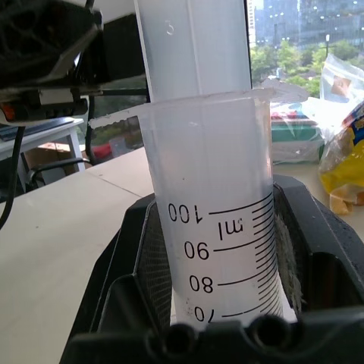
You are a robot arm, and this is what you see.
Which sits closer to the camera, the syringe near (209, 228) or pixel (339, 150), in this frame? It's the syringe near (209, 228).
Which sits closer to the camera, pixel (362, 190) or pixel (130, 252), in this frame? It's pixel (130, 252).
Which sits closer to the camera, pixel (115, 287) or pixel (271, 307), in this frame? It's pixel (115, 287).
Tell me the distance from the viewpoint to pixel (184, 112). Around 7.0 centimeters.
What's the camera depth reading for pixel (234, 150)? Somewhere near 7.2 centimeters.
